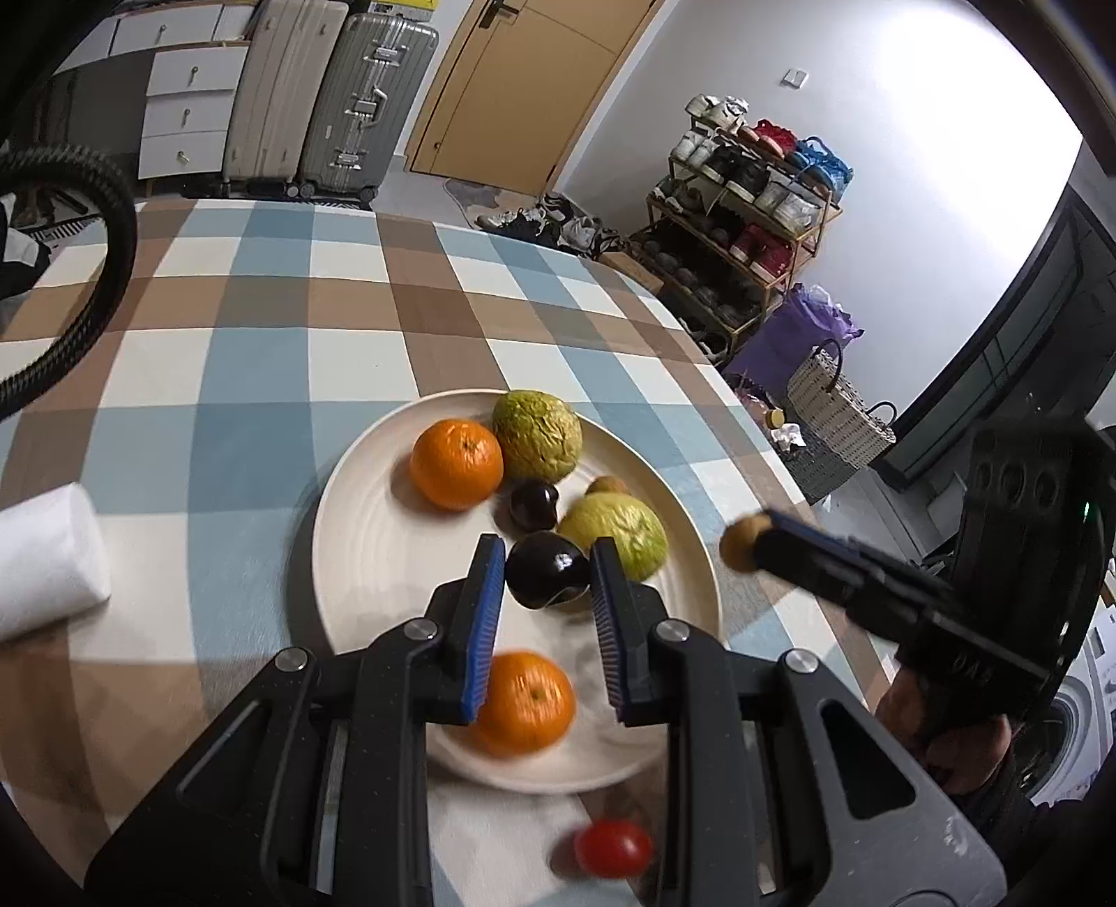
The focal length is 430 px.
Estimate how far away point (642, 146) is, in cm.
211.7
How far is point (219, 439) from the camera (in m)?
0.190
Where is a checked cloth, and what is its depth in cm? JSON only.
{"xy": [280, 293], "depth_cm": 28.4}
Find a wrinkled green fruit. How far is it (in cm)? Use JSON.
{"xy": [537, 436], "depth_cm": 23.6}
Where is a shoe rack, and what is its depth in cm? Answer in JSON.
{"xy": [741, 230], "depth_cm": 159.5}
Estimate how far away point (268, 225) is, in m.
0.335
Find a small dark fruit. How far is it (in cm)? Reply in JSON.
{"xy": [534, 506], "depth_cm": 23.5}
